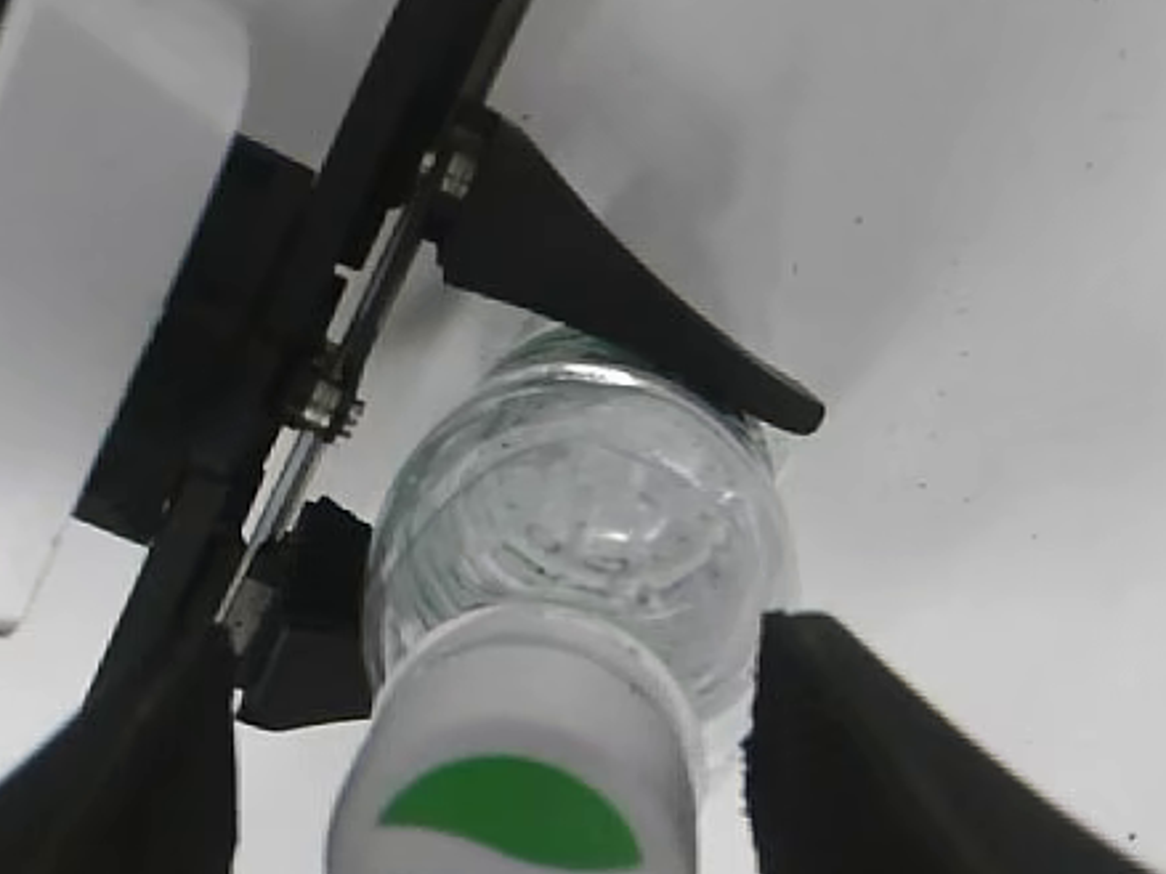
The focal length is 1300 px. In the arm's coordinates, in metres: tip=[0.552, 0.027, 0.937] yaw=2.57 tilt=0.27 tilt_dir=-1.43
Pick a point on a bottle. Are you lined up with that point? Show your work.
Bottle: at (575, 572)
Going straight down, the gripper lands at: (496, 715)
Offset right in the image ≈ 0.004 m
Offset up in the image ≈ 0.001 m
Image right, in the arm's axes = (cos(yaw), sin(yaw)) = (cos(2.57), sin(2.57)) = (-0.841, 0.541)
Image up, in the arm's axes = (-sin(yaw), cos(yaw)) = (-0.541, -0.841)
Move = offset right * image right + offset up * image up = 0.004 * (-0.841, 0.541) + 0.001 * (-0.541, -0.841) = (-0.004, 0.001) m
Target = tip + move = (0.552, 0.027) + (-0.004, 0.001) = (0.548, 0.028) m
Distance to move = sqrt((-0.004)^2 + 0.001^2) = 0.004 m
Lined up (within 0.02 m)? 0.004 < 0.02, so yes
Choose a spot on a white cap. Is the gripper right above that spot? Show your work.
White cap: at (511, 862)
Going straight down, the gripper lands at: (496, 715)
Offset right in the image ≈ 0.004 m
Offset up in the image ≈ -0.005 m
Image right, in the arm's axes = (cos(yaw), sin(yaw)) = (cos(2.57), sin(2.57)) = (-0.841, 0.541)
Image up, in the arm's axes = (-sin(yaw), cos(yaw)) = (-0.541, -0.841)
Move = offset right * image right + offset up * image up = 0.004 * (-0.841, 0.541) + (-0.005) * (-0.541, -0.841) = (-0.001, 0.006) m
Target = tip + move = (0.552, 0.027) + (-0.001, 0.006) = (0.551, 0.033) m
Distance to move = sqrt((-0.001)^2 + 0.006^2) = 0.006 m
Lined up (within 0.02 m)? 0.006 < 0.02, so yes
